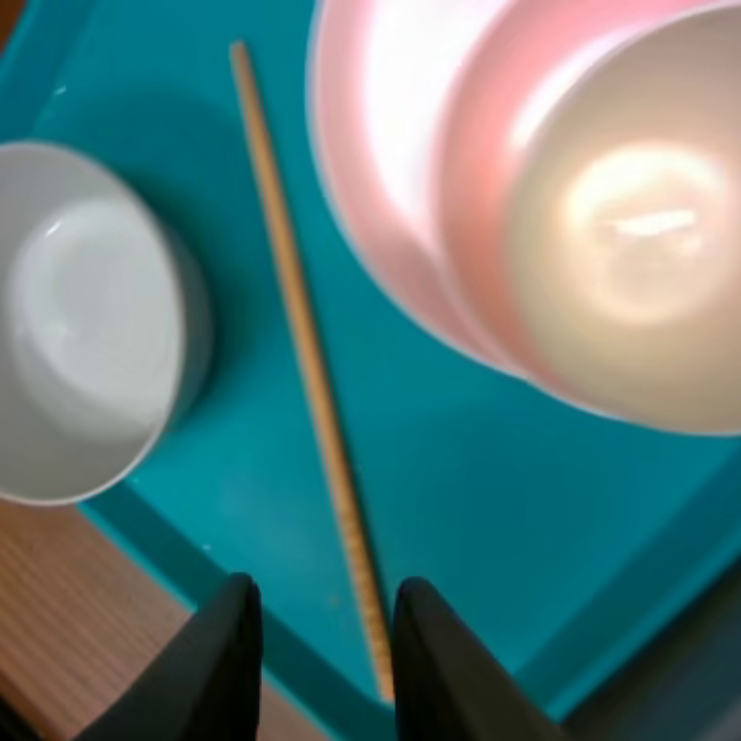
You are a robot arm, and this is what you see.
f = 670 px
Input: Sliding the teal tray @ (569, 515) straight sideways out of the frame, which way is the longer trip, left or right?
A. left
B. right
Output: A
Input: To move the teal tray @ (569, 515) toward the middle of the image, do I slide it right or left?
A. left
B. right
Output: A
